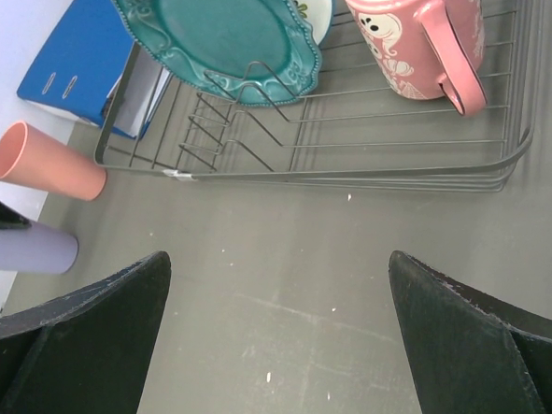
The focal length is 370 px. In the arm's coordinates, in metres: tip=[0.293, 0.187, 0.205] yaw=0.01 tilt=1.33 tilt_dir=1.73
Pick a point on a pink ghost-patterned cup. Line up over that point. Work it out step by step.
Pink ghost-patterned cup: pixel (422, 28)
Where the gripper would land: (397, 315)
Error right in the image ≈ 0.067 m
Error up in the image ≈ 0.166 m
Image right, in the arm's axes = (cos(yaw), sin(yaw)) = (cos(0.01), sin(0.01)) = (1.000, 0.010)
Image up, in the arm's axes = (-sin(yaw), cos(yaw)) = (-0.010, 1.000)
Move = error right × image right + error up × image up = 0.067 × (1.000, 0.010) + 0.166 × (-0.010, 1.000) = (0.065, 0.167) m
New position = tip + move = (0.293, 0.187) + (0.065, 0.167) = (0.358, 0.354) m
Distance to move = √(0.065² + 0.167²) = 0.179 m
Already lined up (within 0.02 m)? 0.179 ≥ 0.02, so no
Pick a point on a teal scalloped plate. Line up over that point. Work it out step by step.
Teal scalloped plate: pixel (205, 29)
Where the gripper would land: (397, 315)
Error right in the image ≈ -0.125 m
Error up in the image ≈ 0.266 m
Image right, in the arm's axes = (cos(yaw), sin(yaw)) = (cos(0.01), sin(0.01)) = (1.000, 0.010)
Image up, in the arm's axes = (-sin(yaw), cos(yaw)) = (-0.010, 1.000)
Move = error right × image right + error up × image up = -0.125 × (1.000, 0.010) + 0.266 × (-0.010, 1.000) = (-0.128, 0.265) m
New position = tip + move = (0.293, 0.187) + (-0.128, 0.265) = (0.165, 0.452) m
Distance to move = √((-0.128)² + 0.265²) = 0.294 m
Already lined up (within 0.02 m)? 0.294 ≥ 0.02, so no
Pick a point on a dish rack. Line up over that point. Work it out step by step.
Dish rack: pixel (351, 134)
Where the gripper would land: (397, 315)
Error right in the image ≈ -0.023 m
Error up in the image ≈ 0.180 m
Image right, in the arm's axes = (cos(yaw), sin(yaw)) = (cos(0.01), sin(0.01)) = (1.000, 0.010)
Image up, in the arm's axes = (-sin(yaw), cos(yaw)) = (-0.010, 1.000)
Move = error right × image right + error up × image up = -0.023 × (1.000, 0.010) + 0.180 × (-0.010, 1.000) = (-0.025, 0.180) m
New position = tip + move = (0.293, 0.187) + (-0.025, 0.180) = (0.268, 0.367) m
Distance to move = √((-0.025)² + 0.180²) = 0.182 m
Already lined up (within 0.02 m)? 0.182 ≥ 0.02, so no
